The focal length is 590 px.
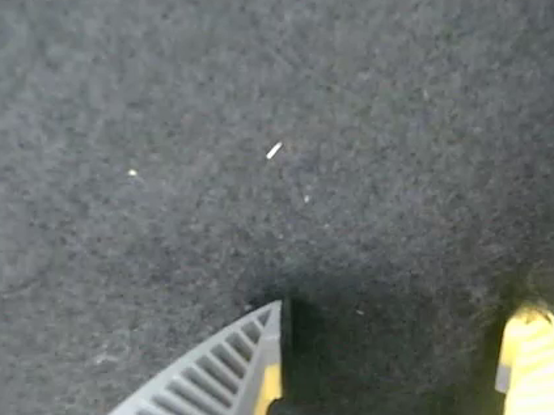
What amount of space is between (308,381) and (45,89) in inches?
2.66

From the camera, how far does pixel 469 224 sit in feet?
0.322

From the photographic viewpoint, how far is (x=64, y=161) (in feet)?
0.320

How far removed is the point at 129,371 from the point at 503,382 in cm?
6.8

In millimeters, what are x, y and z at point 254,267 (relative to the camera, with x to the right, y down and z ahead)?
(-4, 10, 103)

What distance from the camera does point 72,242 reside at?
10.3 centimetres

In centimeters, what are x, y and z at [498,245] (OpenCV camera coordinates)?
(3.8, 0.6, 9.9)

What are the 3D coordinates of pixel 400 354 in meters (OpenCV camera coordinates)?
(0.023, 0.027, 0.108)

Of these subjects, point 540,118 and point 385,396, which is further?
point 385,396

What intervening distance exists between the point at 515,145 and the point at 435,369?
1.74 inches

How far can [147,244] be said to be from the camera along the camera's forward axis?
4.04 inches

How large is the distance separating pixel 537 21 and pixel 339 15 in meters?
0.029

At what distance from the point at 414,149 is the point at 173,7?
0.138ft

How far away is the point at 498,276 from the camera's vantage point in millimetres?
101

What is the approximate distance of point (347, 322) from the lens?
10.6 centimetres

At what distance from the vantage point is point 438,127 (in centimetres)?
9.3

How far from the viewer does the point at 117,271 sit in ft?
0.344

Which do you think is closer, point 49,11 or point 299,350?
point 49,11

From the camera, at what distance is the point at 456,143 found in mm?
93
